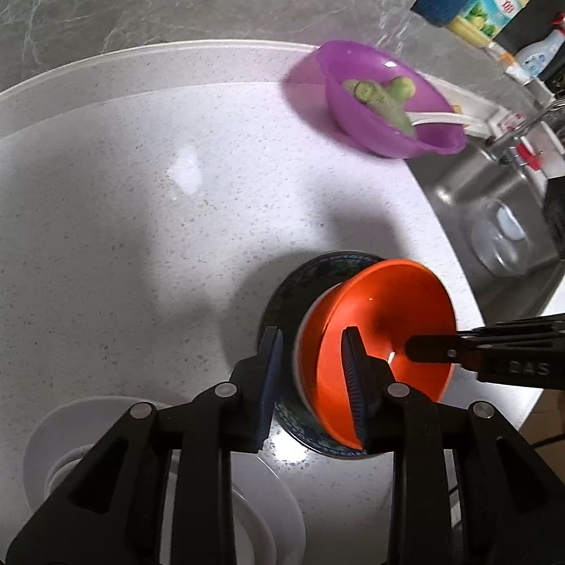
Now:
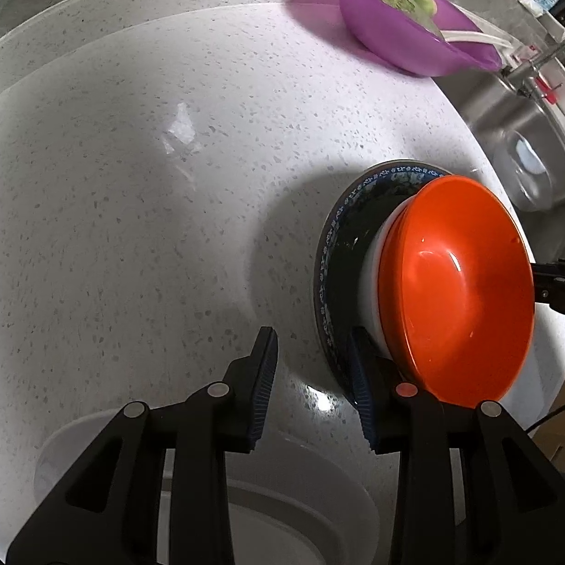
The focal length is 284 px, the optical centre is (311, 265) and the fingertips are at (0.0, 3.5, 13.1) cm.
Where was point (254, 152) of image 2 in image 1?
[235, 225]
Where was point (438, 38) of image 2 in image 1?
[399, 131]
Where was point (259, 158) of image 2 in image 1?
[238, 230]
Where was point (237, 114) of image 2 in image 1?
[226, 192]
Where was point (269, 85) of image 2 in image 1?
[255, 167]
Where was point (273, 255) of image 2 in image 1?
[239, 306]
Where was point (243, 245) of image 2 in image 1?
[218, 295]
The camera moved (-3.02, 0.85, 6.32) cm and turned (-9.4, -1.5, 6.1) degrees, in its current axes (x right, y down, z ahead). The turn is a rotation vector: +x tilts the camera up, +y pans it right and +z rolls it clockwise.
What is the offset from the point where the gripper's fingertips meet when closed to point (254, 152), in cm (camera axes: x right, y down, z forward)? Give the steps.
In image 1: (235, 225)
Lens distortion: too large to triangulate
Depth by eye: about 18.8 cm
Right of the camera: about -4.1 cm
Down from the camera: about -8.1 cm
Offset = (right, down, depth) - fingertips = (-4.1, -8.1, 18.8) - (0.0, 3.5, 13.1) = (-4.1, -11.6, 5.7) cm
Would closing now pinch that exact spot? no
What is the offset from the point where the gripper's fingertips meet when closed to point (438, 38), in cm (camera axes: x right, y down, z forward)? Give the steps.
In image 1: (399, 131)
Lens distortion: too large to triangulate
Depth by eye: about 16.7 cm
Right of the camera: about 10.9 cm
Down from the camera: about -19.6 cm
Offset = (right, down, depth) - fingertips = (10.9, -19.6, 16.7) - (0.0, 3.5, 13.1) = (10.9, -23.1, 3.6) cm
Would closing now pinch that exact spot? no
